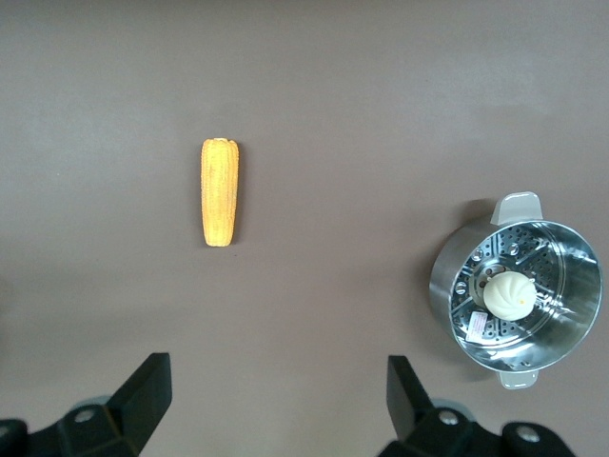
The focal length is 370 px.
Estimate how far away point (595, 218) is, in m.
0.61
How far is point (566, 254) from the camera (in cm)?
57.4
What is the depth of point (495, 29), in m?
0.54
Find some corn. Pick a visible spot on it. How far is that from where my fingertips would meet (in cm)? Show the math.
Where the fingertips would meet: at (282, 364), depth ≈ 16.4 cm
Corn: at (220, 193), depth ≈ 50.2 cm
Ahead = object depth − fingertip depth = 50.2 − 16.4 = 33.8 cm
Right of the fingertips ≈ -10.7 cm
Down from the fingertips ≈ -10.9 cm
Total distance = √(ahead² + right² + down²) = √(33.8² + (-10.7)² + (-10.9)²) = 37.1 cm
